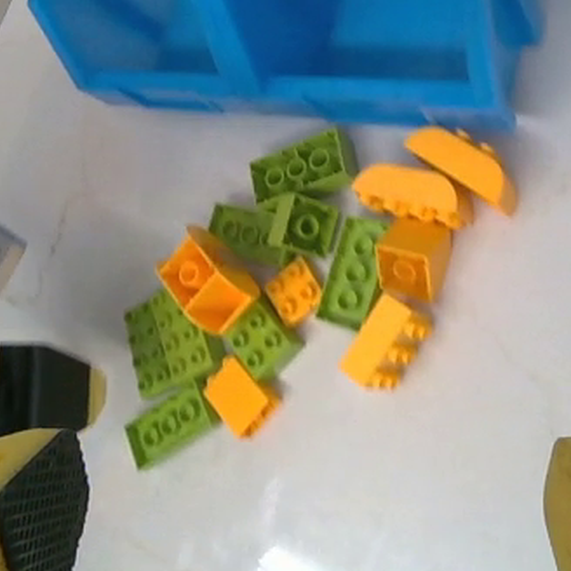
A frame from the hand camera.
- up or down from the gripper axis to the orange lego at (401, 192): down
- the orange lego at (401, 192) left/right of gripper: right
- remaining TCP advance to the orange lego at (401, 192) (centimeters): 26.8
